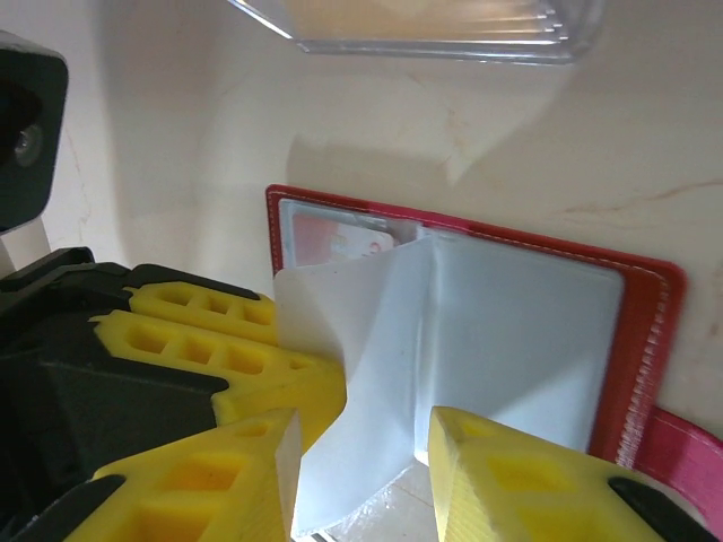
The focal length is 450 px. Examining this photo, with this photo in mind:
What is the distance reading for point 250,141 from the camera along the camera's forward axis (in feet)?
0.684

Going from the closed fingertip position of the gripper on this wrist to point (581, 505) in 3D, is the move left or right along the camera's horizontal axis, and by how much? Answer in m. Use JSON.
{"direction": "right", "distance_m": 0.028}

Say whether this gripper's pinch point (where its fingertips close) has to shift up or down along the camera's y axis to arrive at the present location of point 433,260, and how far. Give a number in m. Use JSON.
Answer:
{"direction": "up", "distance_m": 0.037}

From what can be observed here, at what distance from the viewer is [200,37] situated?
212 millimetres

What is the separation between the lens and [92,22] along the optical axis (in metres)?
0.293

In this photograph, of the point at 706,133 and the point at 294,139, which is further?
the point at 294,139

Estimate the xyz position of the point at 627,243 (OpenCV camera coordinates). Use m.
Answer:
(0.067, -0.007, 0.110)

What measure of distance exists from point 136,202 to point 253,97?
0.587 feet

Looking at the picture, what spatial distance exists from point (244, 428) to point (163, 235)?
0.866 ft

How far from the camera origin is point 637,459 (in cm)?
12.0

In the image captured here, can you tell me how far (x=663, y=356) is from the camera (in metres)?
0.109

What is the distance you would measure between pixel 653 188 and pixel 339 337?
86mm

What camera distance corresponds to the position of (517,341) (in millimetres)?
130

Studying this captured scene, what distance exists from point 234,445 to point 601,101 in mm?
110

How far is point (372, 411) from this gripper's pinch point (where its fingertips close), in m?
0.052

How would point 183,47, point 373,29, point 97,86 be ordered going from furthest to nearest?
point 97,86, point 183,47, point 373,29

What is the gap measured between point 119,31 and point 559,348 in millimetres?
302

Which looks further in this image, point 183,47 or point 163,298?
point 183,47

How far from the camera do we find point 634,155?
10.4 centimetres

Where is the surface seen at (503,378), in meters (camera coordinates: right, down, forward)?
(0.045, 0.033, 0.137)

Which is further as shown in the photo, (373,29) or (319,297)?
(373,29)

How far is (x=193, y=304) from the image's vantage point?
0.430 ft

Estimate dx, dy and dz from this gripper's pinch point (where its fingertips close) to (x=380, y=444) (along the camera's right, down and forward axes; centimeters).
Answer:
(0.6, 2.6, 5.9)

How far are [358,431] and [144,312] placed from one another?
7.4 centimetres

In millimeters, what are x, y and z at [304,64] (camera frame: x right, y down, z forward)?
(-21, -79, 170)

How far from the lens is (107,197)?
0.369 m

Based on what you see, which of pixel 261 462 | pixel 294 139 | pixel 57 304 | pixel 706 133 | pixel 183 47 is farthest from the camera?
pixel 183 47
